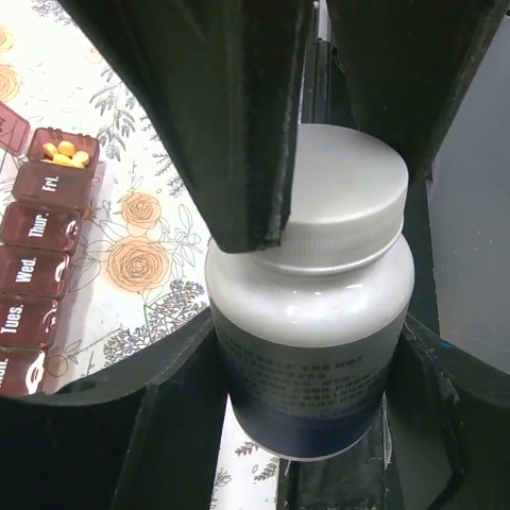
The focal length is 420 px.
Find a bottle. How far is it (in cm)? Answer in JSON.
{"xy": [309, 310], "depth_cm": 8.2}
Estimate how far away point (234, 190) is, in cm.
6.2
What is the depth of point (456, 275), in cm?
37.9
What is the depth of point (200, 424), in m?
0.101
